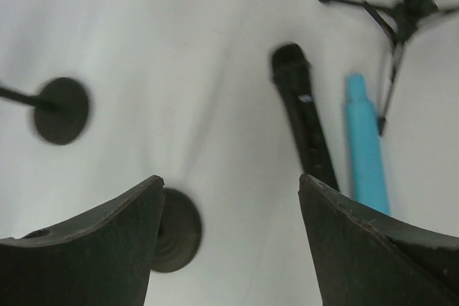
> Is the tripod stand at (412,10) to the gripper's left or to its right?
right
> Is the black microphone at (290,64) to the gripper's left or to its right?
right
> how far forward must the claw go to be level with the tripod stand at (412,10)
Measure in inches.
7.6in
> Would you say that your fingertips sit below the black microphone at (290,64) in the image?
yes
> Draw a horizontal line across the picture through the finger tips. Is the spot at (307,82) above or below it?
above
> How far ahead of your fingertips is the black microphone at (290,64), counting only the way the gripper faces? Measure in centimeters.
19.9cm
